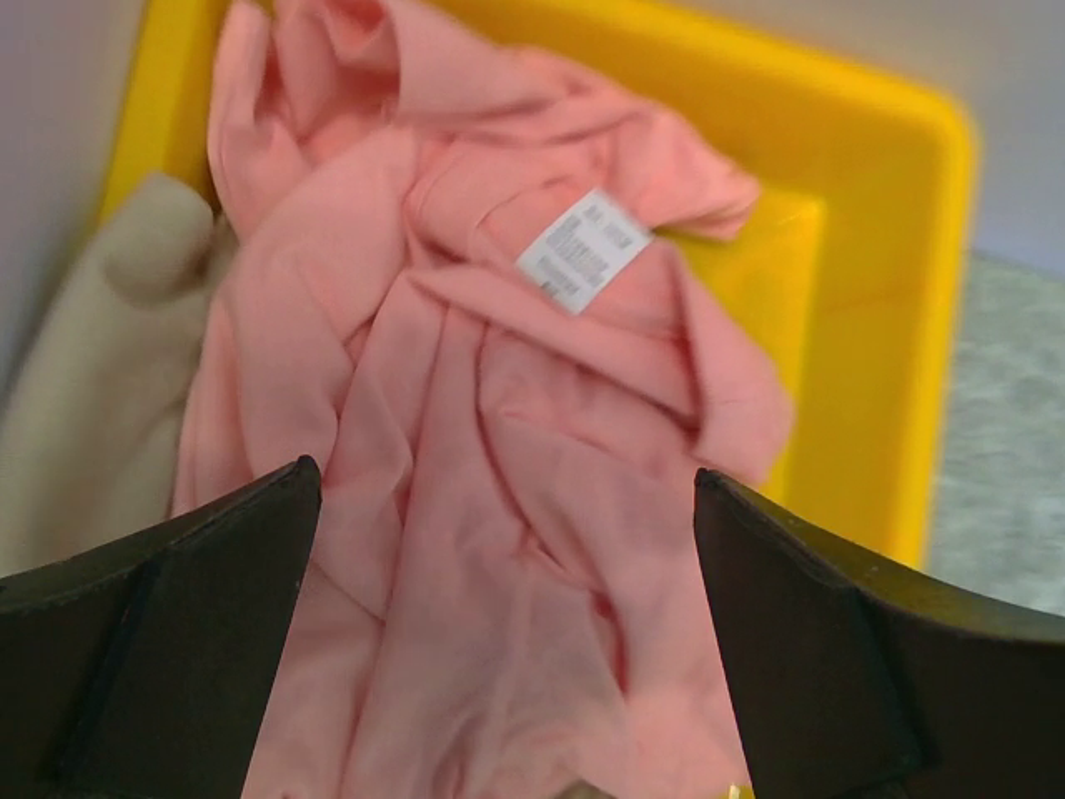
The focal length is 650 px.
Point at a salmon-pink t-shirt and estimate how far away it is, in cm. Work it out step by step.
Position in the image: (500, 416)
Edges: (193, 386), (786, 441)
Size in pixels = sqrt((786 - 193)**2 + (441 - 386)**2) = 596 px
Real size ~ 17.9 cm
Depth = focal length * real size / size in pixels = 650 * 17.9 / 596 = 19.5 cm
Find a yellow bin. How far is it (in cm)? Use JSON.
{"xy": [882, 248], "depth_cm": 22.5}
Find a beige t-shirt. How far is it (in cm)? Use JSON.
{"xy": [100, 367], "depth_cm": 15.4}
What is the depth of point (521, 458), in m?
0.197
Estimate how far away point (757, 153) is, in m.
0.232
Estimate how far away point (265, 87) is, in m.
0.196
